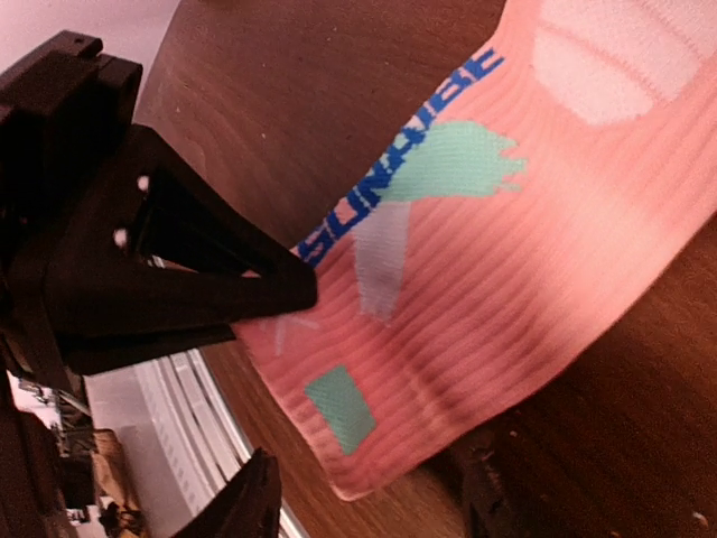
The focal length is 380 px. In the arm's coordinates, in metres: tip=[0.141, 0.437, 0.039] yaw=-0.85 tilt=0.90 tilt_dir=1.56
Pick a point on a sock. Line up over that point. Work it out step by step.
Sock: at (549, 179)
Spot straight below the gripper: (397, 458)
Error right in the picture: about 0.046 m
Error up in the picture: about 0.073 m
Picture right, in the arm's axes = (cos(yaw), sin(yaw)) = (cos(-0.85), sin(-0.85)) = (0.660, -0.751)
Picture up, in the arm's axes = (-sin(yaw), cos(yaw)) = (0.751, 0.660)
Move = error right * picture right + error up * picture up = 0.046 * (0.660, -0.751) + 0.073 * (0.751, 0.660) = (0.085, 0.014) m
New position = tip + move = (0.141, 0.437) + (0.085, 0.014) = (0.226, 0.451) m
Length of the move = sqrt(0.085^2 + 0.014^2) = 0.086 m
Lined up before the move (within 0.02 m)? 0.086 >= 0.02, so no
